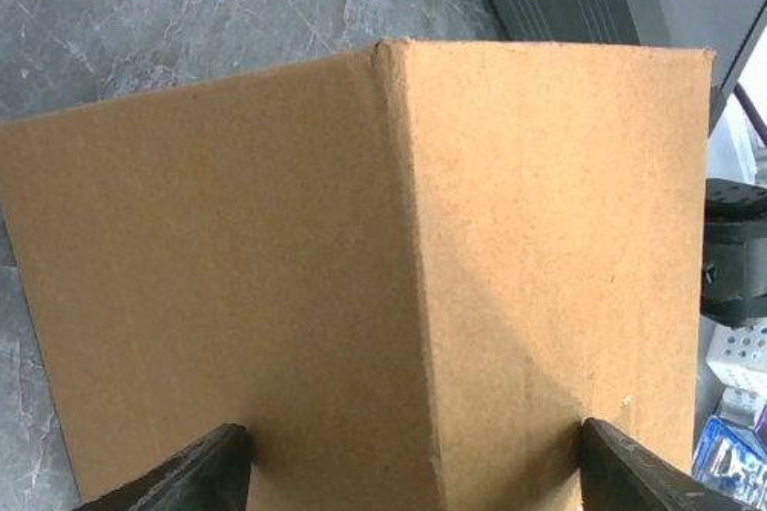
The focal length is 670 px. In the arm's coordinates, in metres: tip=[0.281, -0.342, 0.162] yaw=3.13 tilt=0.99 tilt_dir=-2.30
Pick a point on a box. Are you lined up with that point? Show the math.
Box: at (359, 246)
Where the gripper would land, going straight down: (408, 431)
Offset right in the picture ≈ -0.034 m
Offset up in the picture ≈ 0.044 m
Picture right, in the arm's axes = (cos(yaw), sin(yaw)) = (cos(3.13), sin(3.13)) = (-1.000, 0.012)
Picture up, in the arm's axes = (-sin(yaw), cos(yaw)) = (-0.012, -1.000)
Move = offset right × picture right + offset up × picture up = -0.034 × (-1.000, 0.012) + 0.044 × (-0.012, -1.000) = (0.033, -0.044) m
Target = tip + move = (0.281, -0.342) + (0.033, -0.044) = (0.314, -0.386) m
Distance to move = √(0.033² + (-0.044)²) = 0.055 m
Lined up (within 0.02 m)? 0.055 ≥ 0.02, so no
